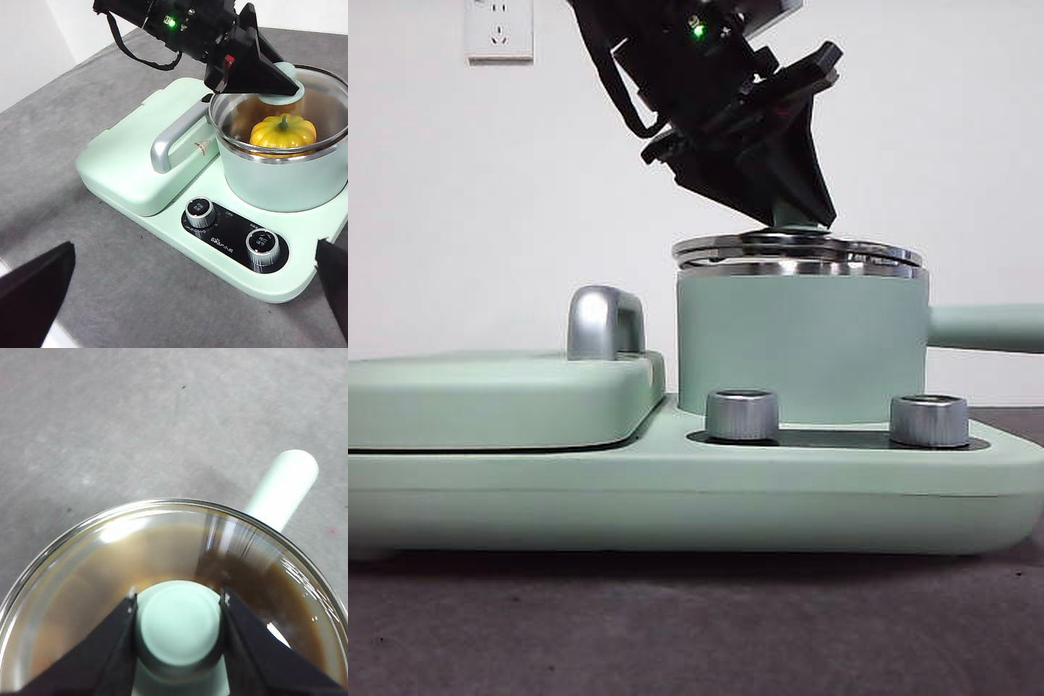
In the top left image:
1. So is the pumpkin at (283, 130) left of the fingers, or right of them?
right
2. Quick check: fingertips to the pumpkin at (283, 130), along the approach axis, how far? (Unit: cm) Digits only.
28
